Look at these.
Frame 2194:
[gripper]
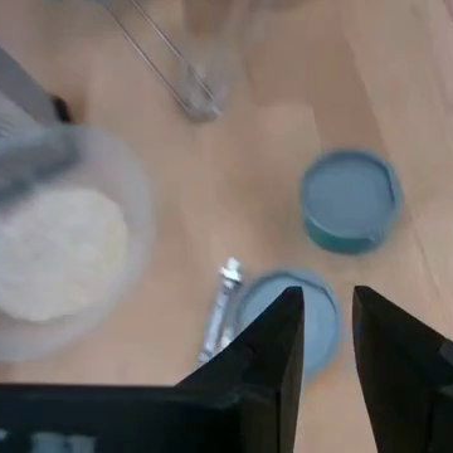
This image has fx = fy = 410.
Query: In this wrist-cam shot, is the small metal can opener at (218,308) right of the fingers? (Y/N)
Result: N
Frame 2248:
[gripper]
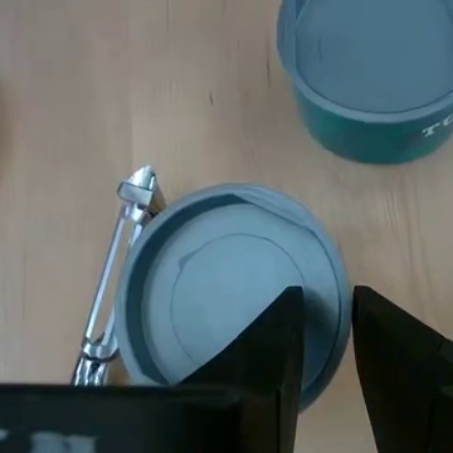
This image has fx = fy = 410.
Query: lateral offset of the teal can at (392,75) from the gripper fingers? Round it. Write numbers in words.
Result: right by two centimetres
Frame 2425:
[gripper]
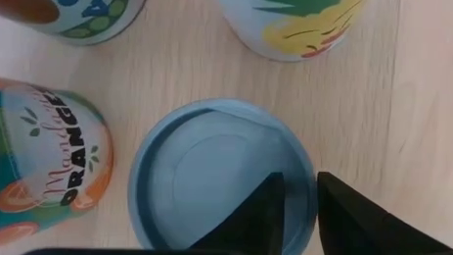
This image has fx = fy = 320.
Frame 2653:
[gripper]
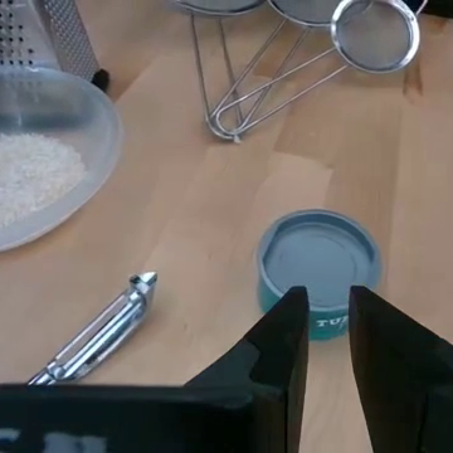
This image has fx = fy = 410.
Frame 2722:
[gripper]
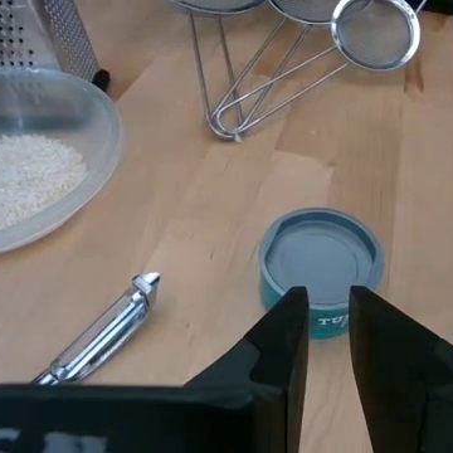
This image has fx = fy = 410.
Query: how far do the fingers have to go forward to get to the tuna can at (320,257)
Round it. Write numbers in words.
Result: ten centimetres
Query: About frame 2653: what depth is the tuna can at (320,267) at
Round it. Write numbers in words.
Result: twenty-two centimetres
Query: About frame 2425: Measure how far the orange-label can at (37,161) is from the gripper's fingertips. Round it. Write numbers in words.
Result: eight centimetres
